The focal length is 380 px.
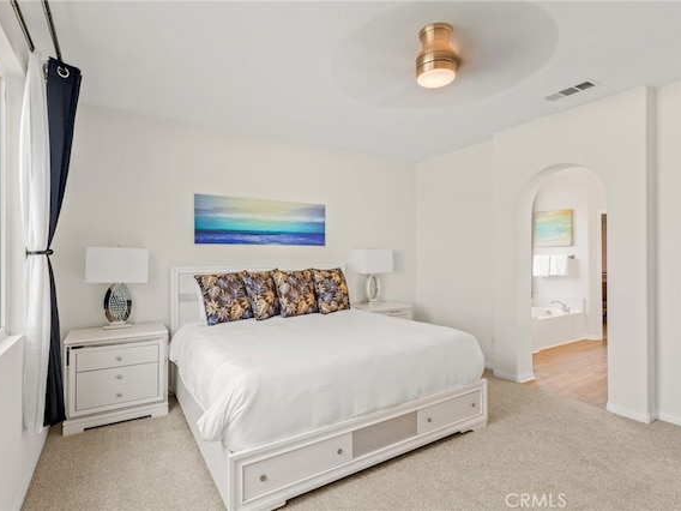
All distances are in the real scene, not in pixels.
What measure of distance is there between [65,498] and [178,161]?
2705mm

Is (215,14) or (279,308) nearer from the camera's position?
(215,14)

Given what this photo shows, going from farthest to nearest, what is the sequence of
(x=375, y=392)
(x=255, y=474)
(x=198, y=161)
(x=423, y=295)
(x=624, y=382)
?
(x=423, y=295), (x=198, y=161), (x=624, y=382), (x=375, y=392), (x=255, y=474)

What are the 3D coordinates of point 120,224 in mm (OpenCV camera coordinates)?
(-1932, -270, 3382)

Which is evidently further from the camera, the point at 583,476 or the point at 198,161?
the point at 198,161

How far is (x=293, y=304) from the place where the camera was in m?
3.53

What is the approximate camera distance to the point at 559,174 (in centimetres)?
603

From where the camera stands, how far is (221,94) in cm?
303

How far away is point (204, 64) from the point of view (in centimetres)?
256

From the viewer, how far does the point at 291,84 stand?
9.33 feet

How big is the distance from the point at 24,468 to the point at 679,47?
4518 mm

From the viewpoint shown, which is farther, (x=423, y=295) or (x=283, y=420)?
(x=423, y=295)

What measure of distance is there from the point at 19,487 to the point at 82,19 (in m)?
2.48

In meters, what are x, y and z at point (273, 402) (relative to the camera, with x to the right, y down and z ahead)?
(-0.34, 0.74, 1.94)

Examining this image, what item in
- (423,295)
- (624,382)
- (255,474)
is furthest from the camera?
(423,295)

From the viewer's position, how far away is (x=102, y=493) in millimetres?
2079

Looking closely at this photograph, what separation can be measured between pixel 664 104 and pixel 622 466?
260 cm

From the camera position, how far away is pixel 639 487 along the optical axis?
205cm

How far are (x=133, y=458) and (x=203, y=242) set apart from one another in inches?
76.1

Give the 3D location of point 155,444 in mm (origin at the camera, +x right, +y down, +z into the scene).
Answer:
(-1258, 1284, 2611)

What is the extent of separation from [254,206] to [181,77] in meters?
1.50

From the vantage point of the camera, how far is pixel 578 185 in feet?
19.2

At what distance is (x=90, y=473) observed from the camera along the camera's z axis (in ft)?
7.45
